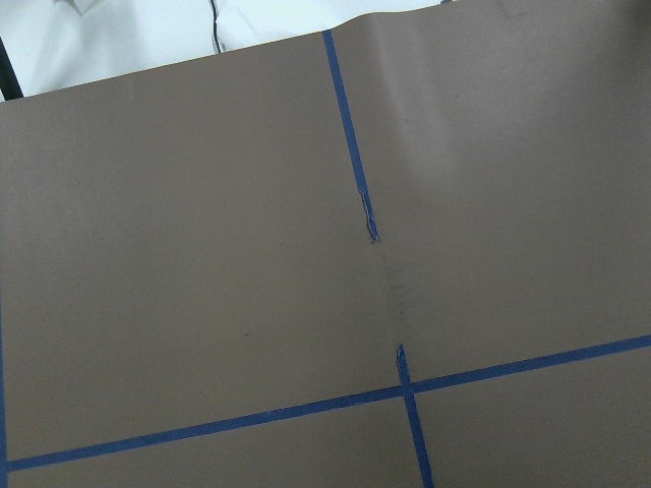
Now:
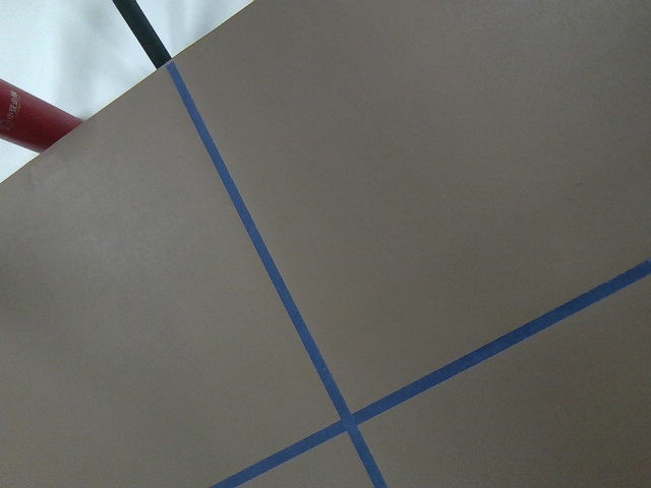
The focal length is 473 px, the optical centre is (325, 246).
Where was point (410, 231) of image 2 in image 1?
[116, 326]
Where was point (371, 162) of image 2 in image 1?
[111, 258]
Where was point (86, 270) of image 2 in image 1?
out of view
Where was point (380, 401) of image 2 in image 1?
[37, 457]
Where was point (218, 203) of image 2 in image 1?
out of view
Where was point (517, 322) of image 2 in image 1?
[161, 428]
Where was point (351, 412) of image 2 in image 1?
[11, 459]
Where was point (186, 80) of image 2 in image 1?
[0, 130]
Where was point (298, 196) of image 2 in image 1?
[44, 264]
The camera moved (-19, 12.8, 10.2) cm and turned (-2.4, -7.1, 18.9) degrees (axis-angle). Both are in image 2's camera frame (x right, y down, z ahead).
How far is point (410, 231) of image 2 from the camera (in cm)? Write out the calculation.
Match in image 1: (116, 326)
Lens distortion: small
With the camera's turn undone = (116, 326) rotated by (2.4, 7.1, -18.9) degrees = (215, 354)
Disparity in x = 215 − 410 = -195 px
Pixels from centre = 215 − 325 = -110 px
Depth = (focal length × move right − pixels from centre × move ahead) / disparity = (473 × (-19) − (-110) × 10.2) / (-195) = (-8987 − (-1122)) / (-195) = -7865 / (-195) = 40.3 cm
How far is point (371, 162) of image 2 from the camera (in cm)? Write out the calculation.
Match in image 1: (111, 258)
Lens distortion: small
With the camera's turn undone = (111, 258) rotated by (2.4, 7.1, -18.9) degrees = (189, 295)
Disparity in x = 189 − 371 = -182 px
Pixels from centre = 189 − 325 = -136 px
Depth = (focal length × move right − pixels from centre × move ahead) / disparity = (473 × (-19) − (-136) × 10.2) / (-182) = (-8987 − (-1387.2)) / (-182) = -7599.8 / (-182) = 41.8 cm
